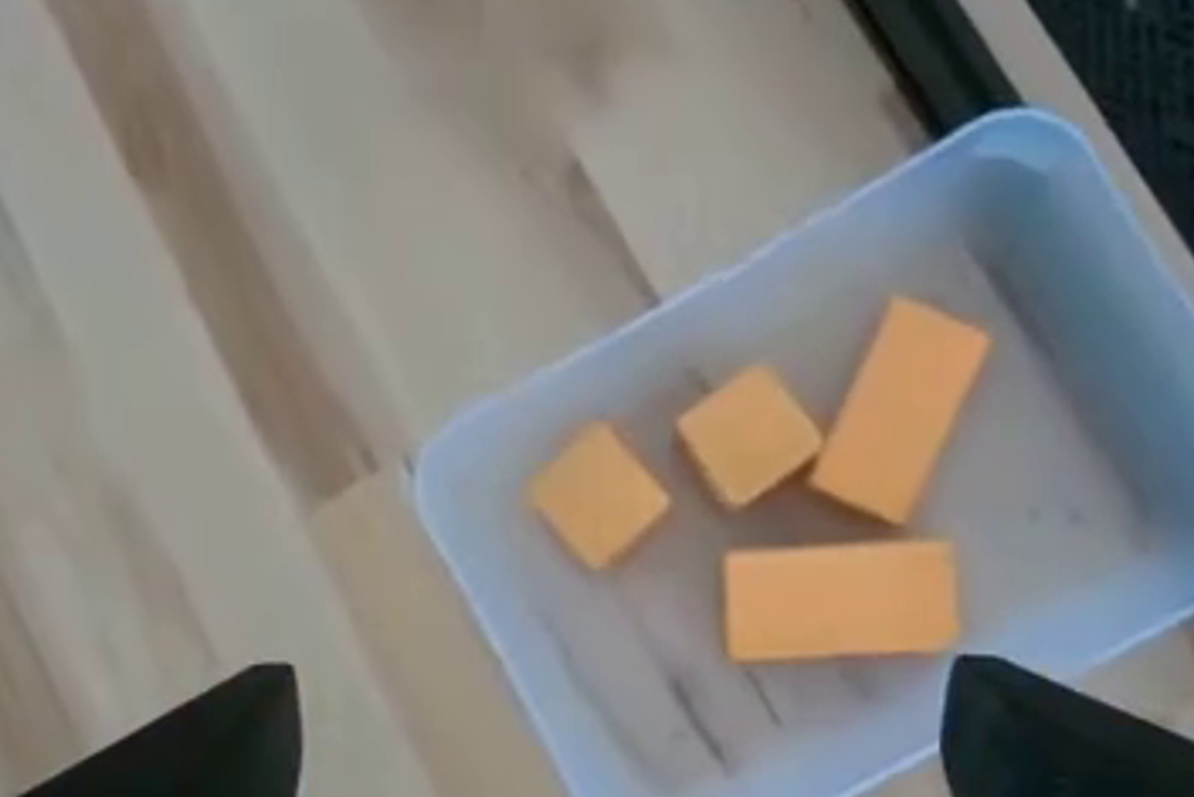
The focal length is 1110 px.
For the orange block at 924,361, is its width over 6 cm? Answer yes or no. no
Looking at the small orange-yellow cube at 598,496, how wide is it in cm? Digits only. 3.0
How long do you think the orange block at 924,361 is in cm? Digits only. 6.1
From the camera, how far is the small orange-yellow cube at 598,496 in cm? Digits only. 30.8
